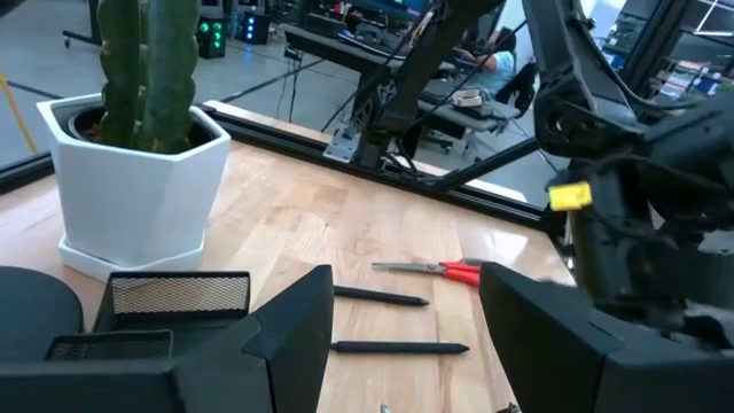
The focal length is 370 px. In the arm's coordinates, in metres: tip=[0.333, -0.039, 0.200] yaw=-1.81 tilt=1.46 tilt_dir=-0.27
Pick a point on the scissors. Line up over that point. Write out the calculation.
Scissors: pixel (460, 270)
Spot straight below the gripper: below the image
Gap right in the image ~ 0.166 m
Gap up in the image ~ 0.315 m
Image right, in the arm's axes = (cos(yaw), sin(yaw)) = (cos(-1.81), sin(-1.81)) = (-0.237, -0.972)
Image up, in the arm's axes = (-sin(yaw), cos(yaw)) = (0.972, -0.237)
Move = gap right * image right + gap up * image up = 0.166 * (-0.237, -0.972) + 0.315 * (0.972, -0.237) = (0.267, -0.236) m
Goal = tip + move = (0.333, -0.039) + (0.267, -0.236) = (0.600, -0.275) m
Distance to move = sqrt(0.267**2 + (-0.236)**2) = 0.356 m
Lined up before moving (within 0.02 m)? 0.356 >= 0.02, so no
